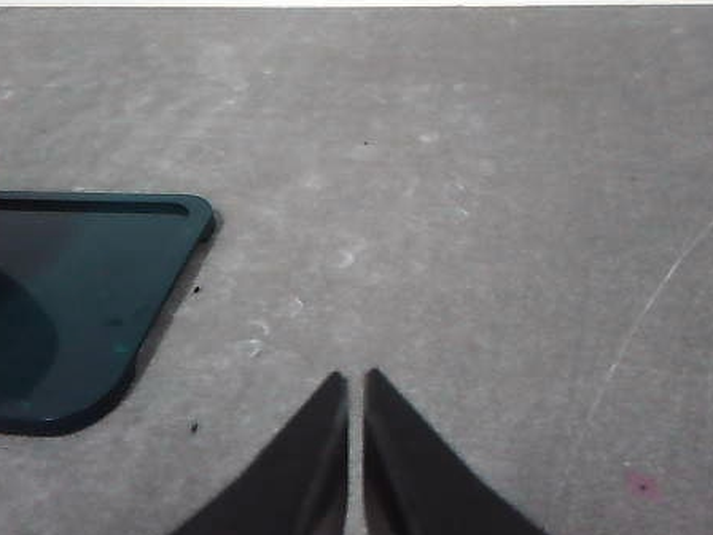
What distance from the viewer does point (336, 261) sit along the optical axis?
1.155 feet

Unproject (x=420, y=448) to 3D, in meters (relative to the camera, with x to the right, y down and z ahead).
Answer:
(0.008, 0.023, 0.094)

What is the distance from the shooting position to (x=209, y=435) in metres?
0.27

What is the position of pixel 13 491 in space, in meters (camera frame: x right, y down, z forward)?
(-0.119, 0.077, 0.255)

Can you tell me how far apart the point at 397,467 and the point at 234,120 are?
16.99 inches

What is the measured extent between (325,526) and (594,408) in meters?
0.20

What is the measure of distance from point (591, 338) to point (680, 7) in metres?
0.46

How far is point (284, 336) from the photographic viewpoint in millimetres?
311

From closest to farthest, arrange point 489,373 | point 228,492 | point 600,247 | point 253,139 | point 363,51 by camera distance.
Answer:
point 228,492
point 489,373
point 600,247
point 253,139
point 363,51

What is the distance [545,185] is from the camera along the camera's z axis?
40.0 cm

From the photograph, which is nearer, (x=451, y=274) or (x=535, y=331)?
(x=535, y=331)

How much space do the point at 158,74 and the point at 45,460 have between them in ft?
1.25

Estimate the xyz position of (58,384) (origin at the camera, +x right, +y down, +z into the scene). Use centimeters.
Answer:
(-11.8, 4.6, 28.8)

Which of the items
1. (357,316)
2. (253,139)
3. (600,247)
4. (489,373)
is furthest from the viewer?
(253,139)

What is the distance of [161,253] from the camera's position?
0.36m

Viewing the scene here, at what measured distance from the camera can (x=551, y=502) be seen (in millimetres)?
240

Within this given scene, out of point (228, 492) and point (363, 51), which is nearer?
point (228, 492)

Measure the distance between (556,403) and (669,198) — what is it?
167mm

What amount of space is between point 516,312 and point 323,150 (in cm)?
18.5

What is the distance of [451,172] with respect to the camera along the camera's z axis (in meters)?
0.42

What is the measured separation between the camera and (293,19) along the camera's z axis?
2.177ft

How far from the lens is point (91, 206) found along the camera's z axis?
15.78 inches
